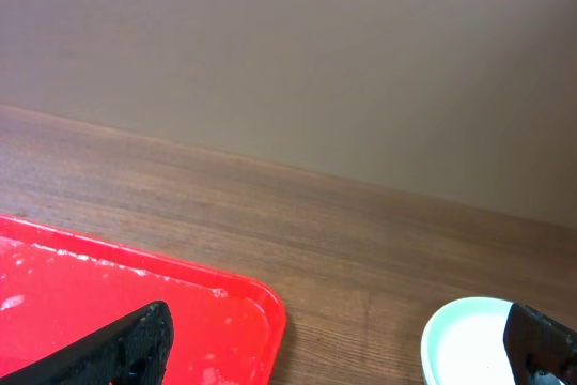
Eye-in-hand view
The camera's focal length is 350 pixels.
the red tray @ column 77, row 279 forward distance from tips along the approach axis (centimeters) = 17.2
the red tray @ column 77, row 279 offset from gripper (L/R) (centimeters) = 23.4 left
